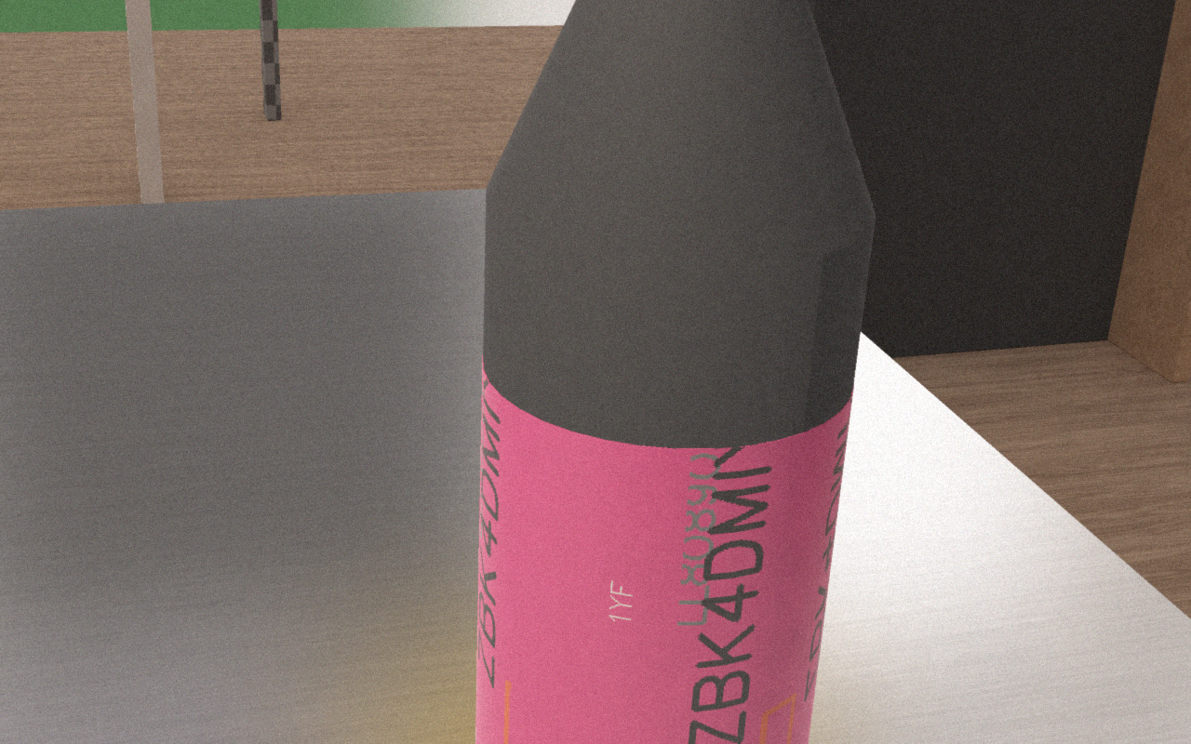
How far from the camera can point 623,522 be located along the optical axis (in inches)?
11.24

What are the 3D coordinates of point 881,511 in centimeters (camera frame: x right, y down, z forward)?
(10.7, 5.2, 57.0)

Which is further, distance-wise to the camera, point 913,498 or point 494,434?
point 913,498

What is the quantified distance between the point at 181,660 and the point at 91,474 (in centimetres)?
13.0

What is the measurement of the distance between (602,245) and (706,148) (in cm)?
2.5

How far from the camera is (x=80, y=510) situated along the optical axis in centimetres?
54.3

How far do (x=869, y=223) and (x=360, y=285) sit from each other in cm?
50.0

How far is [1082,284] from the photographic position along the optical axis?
2.602m

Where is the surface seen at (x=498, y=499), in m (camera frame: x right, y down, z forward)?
(-0.019, 0.026, 0.305)

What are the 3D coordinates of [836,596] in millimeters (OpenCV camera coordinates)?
(81, 76, 514)

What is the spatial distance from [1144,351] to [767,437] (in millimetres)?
2458

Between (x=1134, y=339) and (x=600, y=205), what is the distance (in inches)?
98.52

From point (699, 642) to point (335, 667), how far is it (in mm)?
199

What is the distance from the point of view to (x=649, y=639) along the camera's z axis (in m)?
0.295

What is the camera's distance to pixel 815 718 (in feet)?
1.483

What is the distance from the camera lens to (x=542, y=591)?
30.0 centimetres

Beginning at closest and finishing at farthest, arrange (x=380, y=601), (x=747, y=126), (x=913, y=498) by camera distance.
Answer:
(x=747, y=126)
(x=380, y=601)
(x=913, y=498)

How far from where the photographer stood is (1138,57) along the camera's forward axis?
8.034 ft

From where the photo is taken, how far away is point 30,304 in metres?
0.714

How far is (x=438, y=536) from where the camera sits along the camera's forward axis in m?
0.538

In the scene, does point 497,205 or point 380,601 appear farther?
point 380,601

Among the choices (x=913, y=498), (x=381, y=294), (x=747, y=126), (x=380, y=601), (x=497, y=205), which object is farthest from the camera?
(x=381, y=294)

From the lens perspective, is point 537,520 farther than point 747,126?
Yes
